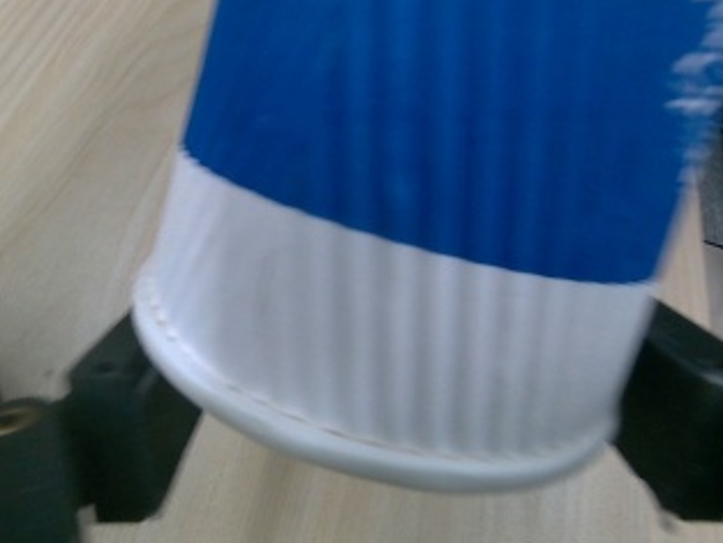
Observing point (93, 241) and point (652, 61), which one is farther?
point (93, 241)

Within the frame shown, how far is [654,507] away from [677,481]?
0.135 meters

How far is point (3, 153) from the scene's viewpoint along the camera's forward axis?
0.591 ft

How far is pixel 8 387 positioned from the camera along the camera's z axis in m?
0.149

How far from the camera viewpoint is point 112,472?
7.0 cm

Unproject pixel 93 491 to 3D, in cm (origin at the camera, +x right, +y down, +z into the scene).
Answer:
(-3.8, 3.1, 7.0)

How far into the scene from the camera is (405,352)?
63mm

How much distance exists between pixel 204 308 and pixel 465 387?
35 mm

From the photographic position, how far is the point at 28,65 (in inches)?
7.77

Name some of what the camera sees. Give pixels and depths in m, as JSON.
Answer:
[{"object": "cup", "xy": [430, 169], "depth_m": 0.050}]

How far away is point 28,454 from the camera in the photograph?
0.059 m

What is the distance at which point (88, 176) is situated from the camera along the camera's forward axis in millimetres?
183

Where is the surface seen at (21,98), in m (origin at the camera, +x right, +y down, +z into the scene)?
(-0.134, -0.068, 0.191)

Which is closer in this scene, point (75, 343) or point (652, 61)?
point (652, 61)

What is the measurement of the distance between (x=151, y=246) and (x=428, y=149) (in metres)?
0.151

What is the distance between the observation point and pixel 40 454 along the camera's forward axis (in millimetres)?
59

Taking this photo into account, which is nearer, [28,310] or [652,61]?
[652,61]

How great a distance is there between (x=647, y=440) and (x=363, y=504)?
0.106 metres
